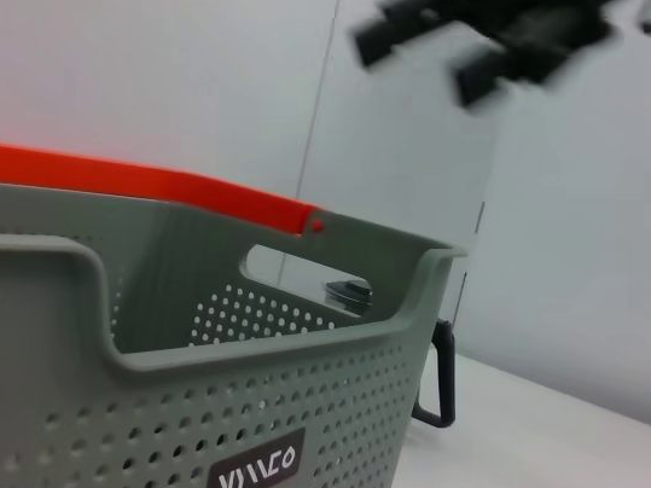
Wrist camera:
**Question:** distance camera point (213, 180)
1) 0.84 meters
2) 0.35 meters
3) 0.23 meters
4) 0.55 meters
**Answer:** 4)

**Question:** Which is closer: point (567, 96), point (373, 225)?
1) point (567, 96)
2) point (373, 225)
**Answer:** 2)

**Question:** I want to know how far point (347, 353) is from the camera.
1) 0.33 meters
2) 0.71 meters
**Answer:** 1)

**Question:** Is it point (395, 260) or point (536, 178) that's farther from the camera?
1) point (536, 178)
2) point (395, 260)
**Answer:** 1)

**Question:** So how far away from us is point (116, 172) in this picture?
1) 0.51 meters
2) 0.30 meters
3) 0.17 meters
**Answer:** 1)

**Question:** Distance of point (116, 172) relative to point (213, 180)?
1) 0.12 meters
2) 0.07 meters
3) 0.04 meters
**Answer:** 2)

